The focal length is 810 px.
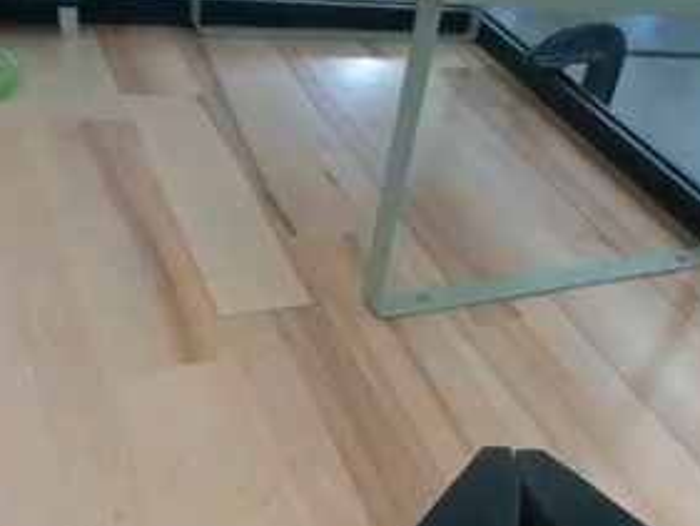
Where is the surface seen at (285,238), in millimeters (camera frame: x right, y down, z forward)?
(-30, -11, 407)

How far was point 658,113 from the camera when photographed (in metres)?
2.910

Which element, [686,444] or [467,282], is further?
[467,282]

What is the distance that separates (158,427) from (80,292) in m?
0.084

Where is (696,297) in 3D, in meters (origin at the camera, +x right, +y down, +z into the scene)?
(0.189, 0.019, 0.423)

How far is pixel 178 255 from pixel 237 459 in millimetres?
124

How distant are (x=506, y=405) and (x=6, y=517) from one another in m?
0.189

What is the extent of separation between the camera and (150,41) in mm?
570

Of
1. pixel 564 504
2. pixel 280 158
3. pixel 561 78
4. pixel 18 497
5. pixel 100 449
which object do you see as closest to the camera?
pixel 564 504

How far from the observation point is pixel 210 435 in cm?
29.8

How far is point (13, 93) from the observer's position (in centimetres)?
48.2

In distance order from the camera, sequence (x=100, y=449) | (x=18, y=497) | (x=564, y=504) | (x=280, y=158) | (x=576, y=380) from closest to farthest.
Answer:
(x=564, y=504), (x=18, y=497), (x=100, y=449), (x=576, y=380), (x=280, y=158)

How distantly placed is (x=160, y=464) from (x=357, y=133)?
0.282 m

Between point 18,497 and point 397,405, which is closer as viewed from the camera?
point 18,497

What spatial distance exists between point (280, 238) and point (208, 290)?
0.183 feet

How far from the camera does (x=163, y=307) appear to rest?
0.352 meters

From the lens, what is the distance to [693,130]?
9.312 ft

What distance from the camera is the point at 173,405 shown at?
12.10 inches

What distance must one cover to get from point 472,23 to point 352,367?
1.409 ft

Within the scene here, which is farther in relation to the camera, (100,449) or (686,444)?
(686,444)

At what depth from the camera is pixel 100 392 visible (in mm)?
308

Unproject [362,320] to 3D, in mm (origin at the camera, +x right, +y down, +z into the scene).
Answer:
(7, 26, 365)

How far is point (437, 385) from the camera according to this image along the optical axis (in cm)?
33.6
